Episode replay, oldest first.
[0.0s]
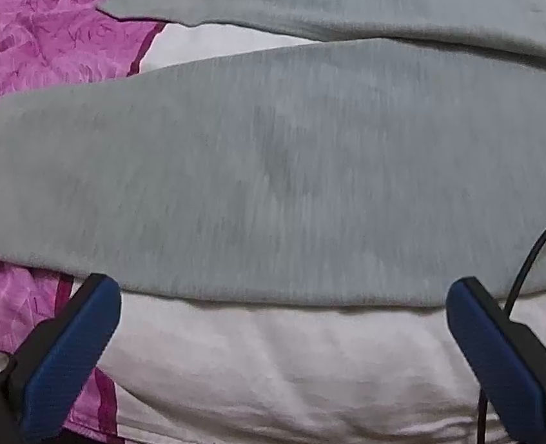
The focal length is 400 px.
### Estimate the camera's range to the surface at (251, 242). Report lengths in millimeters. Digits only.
186

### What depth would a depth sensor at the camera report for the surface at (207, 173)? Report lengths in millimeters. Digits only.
207

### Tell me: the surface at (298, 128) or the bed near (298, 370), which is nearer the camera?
bed near (298, 370)

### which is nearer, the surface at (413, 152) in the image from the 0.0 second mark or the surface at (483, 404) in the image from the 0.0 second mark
surface at (483, 404) in the image from the 0.0 second mark

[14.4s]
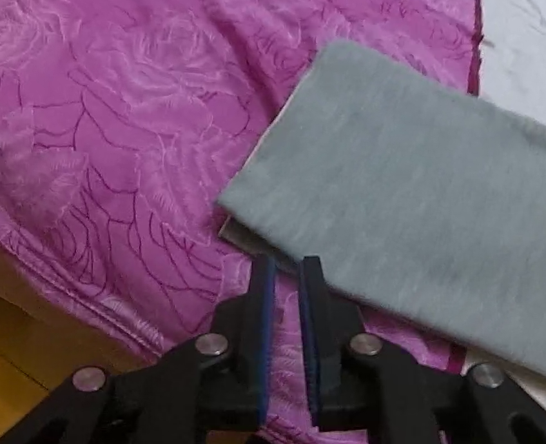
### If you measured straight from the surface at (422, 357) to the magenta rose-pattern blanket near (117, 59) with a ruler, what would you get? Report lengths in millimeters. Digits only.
215

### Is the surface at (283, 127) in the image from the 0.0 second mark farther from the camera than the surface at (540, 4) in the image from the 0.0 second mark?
no

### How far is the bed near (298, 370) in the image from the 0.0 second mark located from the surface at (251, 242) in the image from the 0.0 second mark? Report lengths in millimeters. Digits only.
63

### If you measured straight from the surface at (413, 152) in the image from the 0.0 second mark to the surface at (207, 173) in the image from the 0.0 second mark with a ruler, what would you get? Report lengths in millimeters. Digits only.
114

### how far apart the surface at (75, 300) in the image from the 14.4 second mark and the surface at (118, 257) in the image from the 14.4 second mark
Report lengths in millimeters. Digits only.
33

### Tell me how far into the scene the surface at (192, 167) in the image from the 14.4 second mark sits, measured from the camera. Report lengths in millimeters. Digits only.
171

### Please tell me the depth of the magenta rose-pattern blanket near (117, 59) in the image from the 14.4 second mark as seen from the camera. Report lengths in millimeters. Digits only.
198

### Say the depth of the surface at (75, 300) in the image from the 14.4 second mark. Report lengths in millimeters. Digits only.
156

